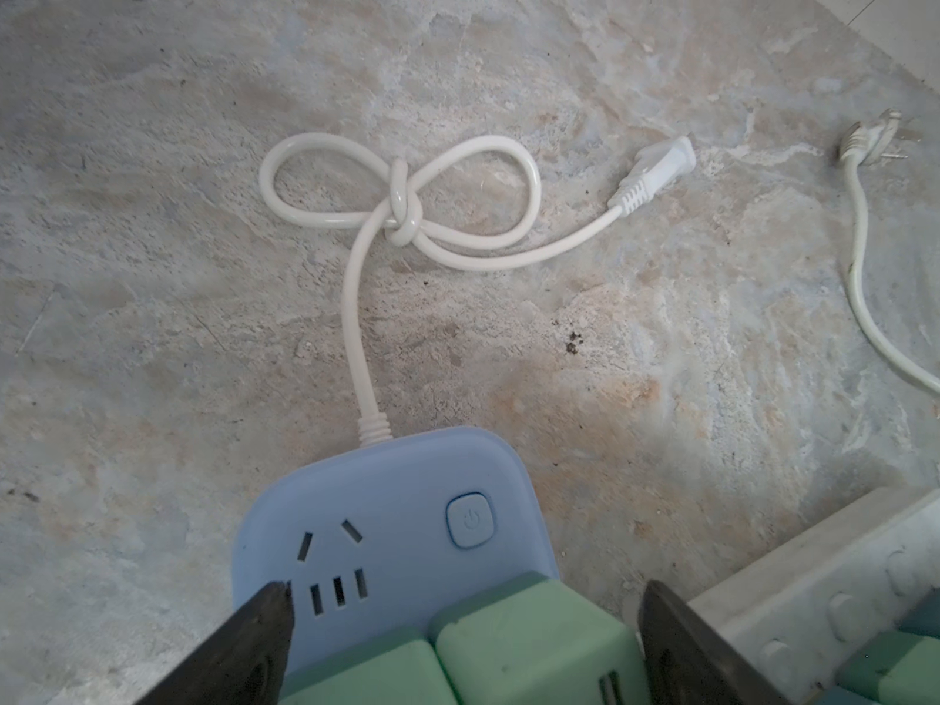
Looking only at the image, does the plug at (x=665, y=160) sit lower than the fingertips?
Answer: no
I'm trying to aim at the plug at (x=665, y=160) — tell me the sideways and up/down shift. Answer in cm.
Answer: 11.5 cm to the right, then 8.9 cm up
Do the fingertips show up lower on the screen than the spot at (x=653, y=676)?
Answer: no
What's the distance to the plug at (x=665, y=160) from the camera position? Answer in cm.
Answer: 22.3 cm
